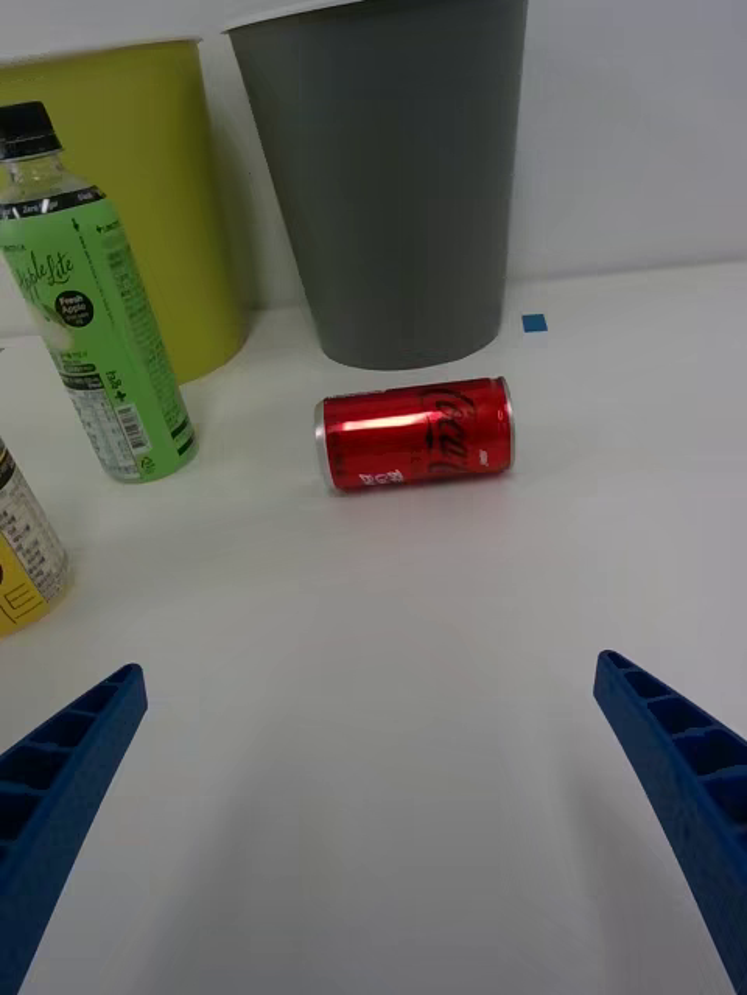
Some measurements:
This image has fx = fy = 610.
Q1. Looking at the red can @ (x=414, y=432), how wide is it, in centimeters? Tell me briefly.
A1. The red can @ (x=414, y=432) is roughly 5.5 centimeters across.

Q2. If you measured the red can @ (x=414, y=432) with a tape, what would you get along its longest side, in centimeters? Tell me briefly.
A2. Along its longest axis, the red can @ (x=414, y=432) measures 10.0 centimeters.

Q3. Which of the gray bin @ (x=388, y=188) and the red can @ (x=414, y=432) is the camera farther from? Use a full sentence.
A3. Comparing the red can @ (x=414, y=432) and the gray bin @ (x=388, y=188), the more distant object is the gray bin.

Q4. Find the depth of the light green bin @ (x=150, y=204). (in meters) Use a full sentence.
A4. The z-distance from the camera to the light green bin @ (x=150, y=204) is 0.423 meters.

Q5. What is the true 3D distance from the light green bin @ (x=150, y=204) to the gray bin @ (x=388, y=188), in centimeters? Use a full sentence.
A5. The direct distance between the light green bin @ (x=150, y=204) and the gray bin @ (x=388, y=188) works out to 16.8 centimeters.

